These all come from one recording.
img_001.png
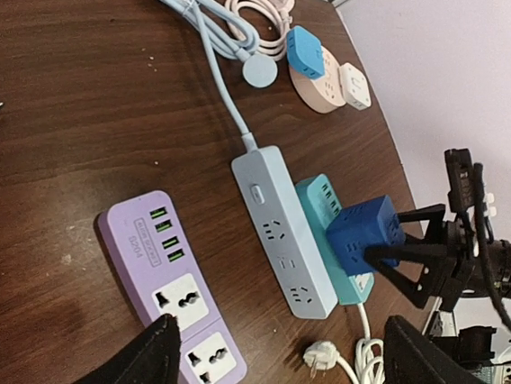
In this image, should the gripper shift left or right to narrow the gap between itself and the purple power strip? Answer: left
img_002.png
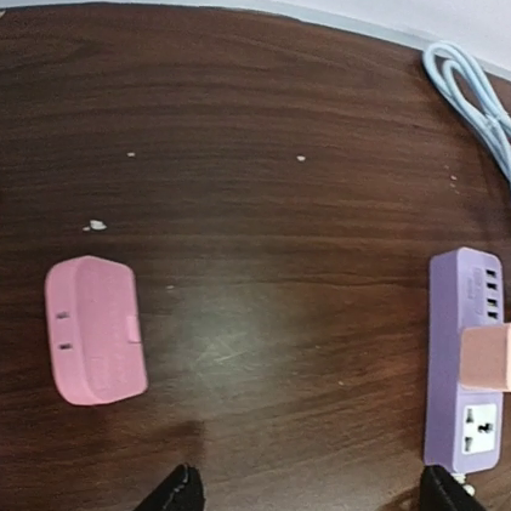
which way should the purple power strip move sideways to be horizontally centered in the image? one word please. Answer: left
